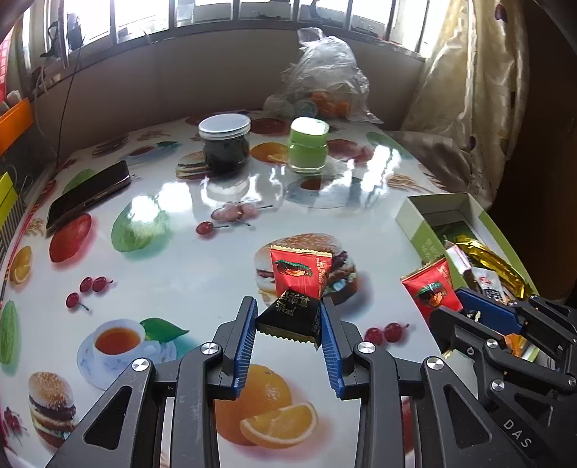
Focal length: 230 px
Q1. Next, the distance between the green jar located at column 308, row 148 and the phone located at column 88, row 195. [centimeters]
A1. Around 31.9 centimetres.

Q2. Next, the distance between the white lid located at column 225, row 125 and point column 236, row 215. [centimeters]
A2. Around 12.6 centimetres.

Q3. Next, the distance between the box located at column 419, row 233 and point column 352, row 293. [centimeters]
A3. Around 10.5 centimetres.

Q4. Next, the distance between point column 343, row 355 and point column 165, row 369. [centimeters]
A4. Around 6.4 centimetres.

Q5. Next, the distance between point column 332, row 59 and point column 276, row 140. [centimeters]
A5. Around 20.0 centimetres.

